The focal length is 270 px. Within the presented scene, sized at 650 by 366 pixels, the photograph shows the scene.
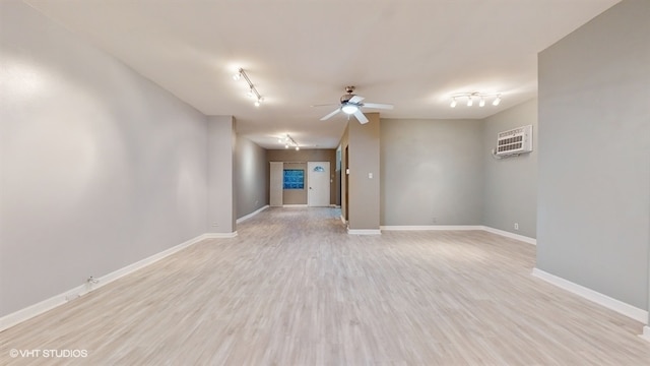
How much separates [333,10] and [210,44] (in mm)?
1449

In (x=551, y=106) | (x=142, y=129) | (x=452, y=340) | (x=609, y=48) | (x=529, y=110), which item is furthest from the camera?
(x=529, y=110)

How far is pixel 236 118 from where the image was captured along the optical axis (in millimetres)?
6430

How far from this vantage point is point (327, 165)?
12617 millimetres

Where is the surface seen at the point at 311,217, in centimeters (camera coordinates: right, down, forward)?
(-47, 117, 928)

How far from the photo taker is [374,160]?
20.2ft

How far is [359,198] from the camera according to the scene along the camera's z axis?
6.17 metres

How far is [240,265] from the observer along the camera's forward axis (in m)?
3.91

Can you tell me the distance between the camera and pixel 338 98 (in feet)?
16.0

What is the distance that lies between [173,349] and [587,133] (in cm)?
419

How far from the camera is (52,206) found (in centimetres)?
252

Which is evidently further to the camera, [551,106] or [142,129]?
[142,129]

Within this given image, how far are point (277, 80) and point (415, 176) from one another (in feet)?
14.0

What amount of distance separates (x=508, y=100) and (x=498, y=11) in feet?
11.2

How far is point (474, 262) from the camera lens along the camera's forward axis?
13.2ft

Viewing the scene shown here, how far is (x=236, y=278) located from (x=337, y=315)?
1575mm

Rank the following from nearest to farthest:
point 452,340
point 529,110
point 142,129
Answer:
point 452,340 → point 142,129 → point 529,110

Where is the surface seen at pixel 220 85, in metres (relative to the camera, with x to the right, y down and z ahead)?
(-1.63, -1.52, 4.22)

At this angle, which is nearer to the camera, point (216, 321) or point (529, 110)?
point (216, 321)

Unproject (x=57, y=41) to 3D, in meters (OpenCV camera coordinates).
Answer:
(-2.57, -1.36, 2.58)

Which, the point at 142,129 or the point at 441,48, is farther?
the point at 142,129

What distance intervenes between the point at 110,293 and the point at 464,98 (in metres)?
6.01

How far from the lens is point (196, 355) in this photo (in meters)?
1.85
